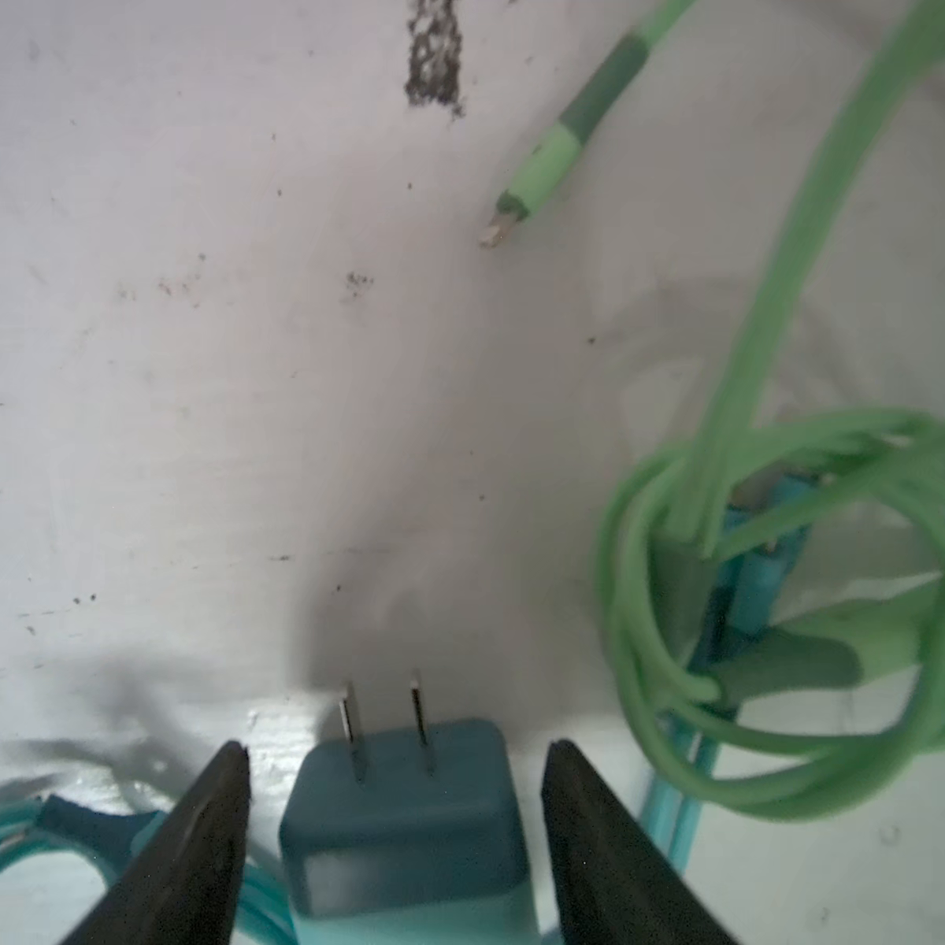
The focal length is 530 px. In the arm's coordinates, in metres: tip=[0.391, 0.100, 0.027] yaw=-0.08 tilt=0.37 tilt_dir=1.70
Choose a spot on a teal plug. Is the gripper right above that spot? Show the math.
Teal plug: pixel (403, 806)
Where the gripper would land: (394, 767)
Gap right in the image ≈ 0.002 m
Gap up in the image ≈ -0.004 m
Image right, in the arm's axes = (cos(yaw), sin(yaw)) = (cos(-0.08), sin(-0.08)) = (0.997, -0.080)
Image up, in the arm's axes = (-sin(yaw), cos(yaw)) = (0.080, 0.997)
Move = gap right × image right + gap up × image up = 0.002 × (0.997, -0.080) + (-0.004) × (0.080, 0.997) = (0.002, -0.004) m
New position = tip + move = (0.391, 0.100) + (0.002, -0.004) = (0.393, 0.096) m
Length of the move = √(0.002² + (-0.004)²) = 0.004 m
Lined up (within 0.02 m)? 0.004 < 0.02, so yes
